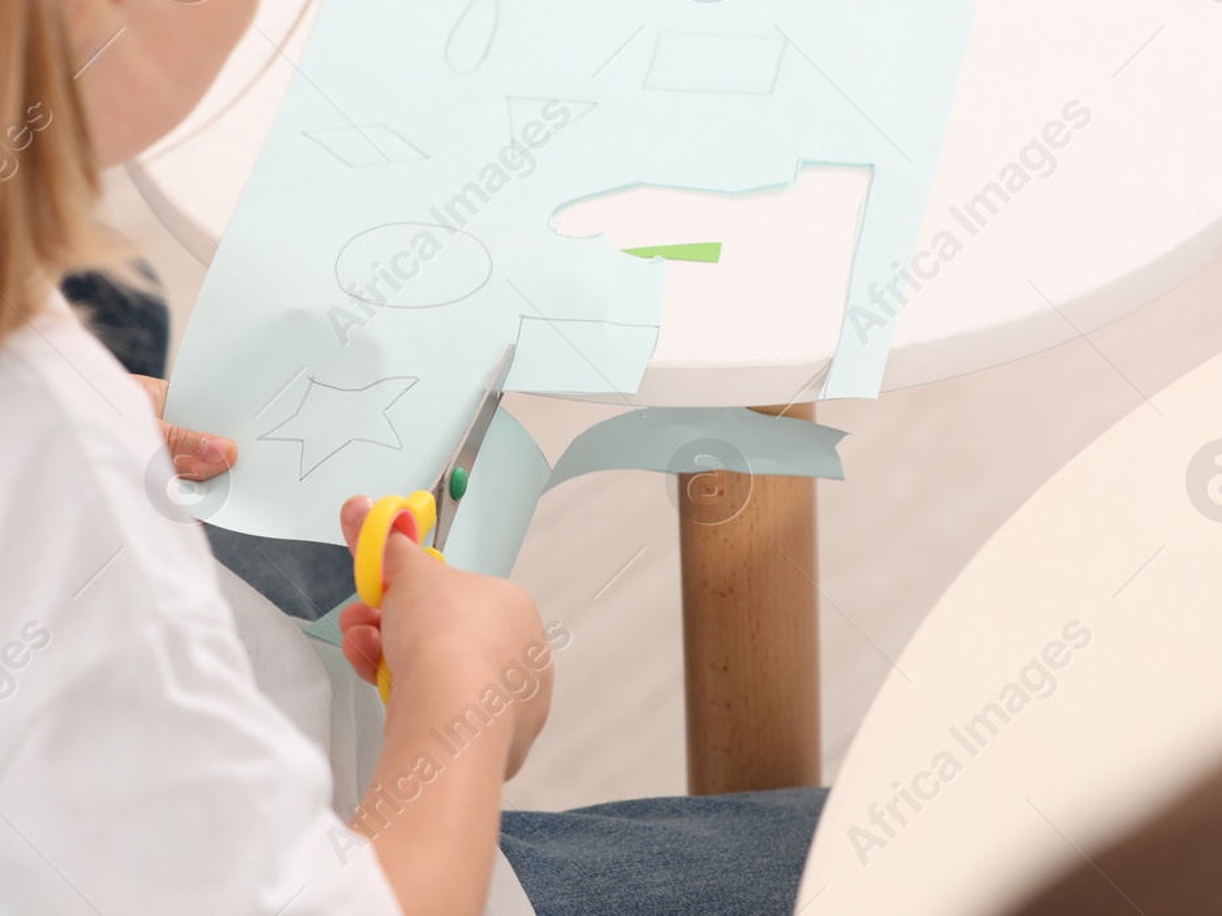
more distant: point (315, 566) or the scissors located at (423, 509):
point (315, 566)
sensor-to-wooden table leg located at (751, 627) distance (cm):
87.9
depth of the paper scrap located at (487, 182) (cm):
82.5
distance from camera to point (776, 152) (cm):
82.1
camera depth of point (1217, 39) (cm):
84.3
the paper scrap located at (487, 182) to the wooden table leg located at (751, 627) dist (cm):
18.6
